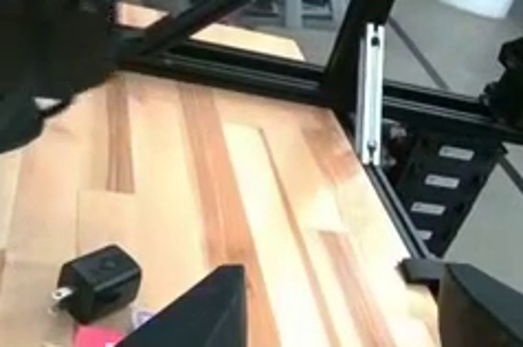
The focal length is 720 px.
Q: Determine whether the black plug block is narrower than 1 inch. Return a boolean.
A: false
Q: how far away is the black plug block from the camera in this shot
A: 16.5 inches
